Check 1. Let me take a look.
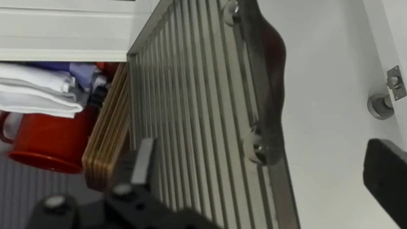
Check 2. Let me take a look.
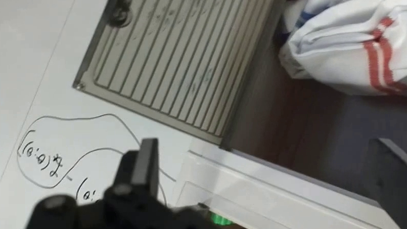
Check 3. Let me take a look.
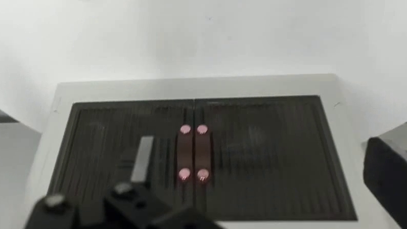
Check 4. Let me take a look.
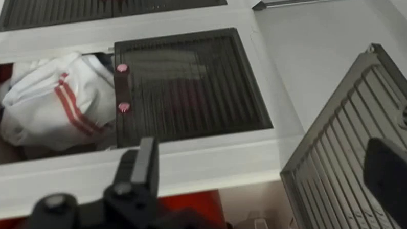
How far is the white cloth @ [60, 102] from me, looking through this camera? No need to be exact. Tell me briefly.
Roughly 23 in from the viewpoint.

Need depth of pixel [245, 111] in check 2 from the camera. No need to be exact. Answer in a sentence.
It's roughly 17 in from the lens.

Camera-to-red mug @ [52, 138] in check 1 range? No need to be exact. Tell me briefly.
Estimated at 15 in.

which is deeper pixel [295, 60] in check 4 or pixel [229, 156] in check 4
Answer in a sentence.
That's pixel [295, 60] in check 4.

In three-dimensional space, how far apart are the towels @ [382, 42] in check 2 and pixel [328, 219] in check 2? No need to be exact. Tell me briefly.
Roughly 8 in.

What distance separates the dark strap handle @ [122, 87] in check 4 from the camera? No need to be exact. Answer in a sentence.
It's about 22 in away.

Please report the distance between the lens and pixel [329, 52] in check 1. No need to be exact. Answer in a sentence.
I'd say 35 in.

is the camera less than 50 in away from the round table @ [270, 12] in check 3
yep

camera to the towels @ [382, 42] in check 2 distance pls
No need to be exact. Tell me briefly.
Roughly 16 in.

